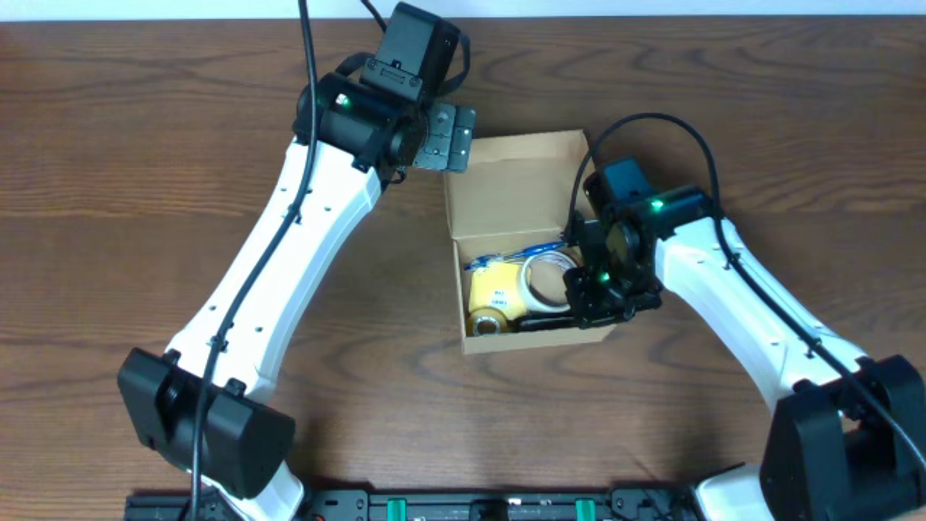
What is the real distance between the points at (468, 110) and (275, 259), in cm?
30.7
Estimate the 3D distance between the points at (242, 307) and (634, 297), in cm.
42.2
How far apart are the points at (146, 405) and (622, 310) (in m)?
0.49
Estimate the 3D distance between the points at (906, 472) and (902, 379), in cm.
6.6
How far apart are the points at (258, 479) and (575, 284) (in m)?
0.40
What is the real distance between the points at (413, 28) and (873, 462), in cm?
45.2
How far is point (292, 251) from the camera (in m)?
0.44
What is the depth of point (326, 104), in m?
0.47
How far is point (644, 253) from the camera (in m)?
0.59
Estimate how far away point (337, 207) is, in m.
0.45
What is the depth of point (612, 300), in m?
0.71
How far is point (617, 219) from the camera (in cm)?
67.1
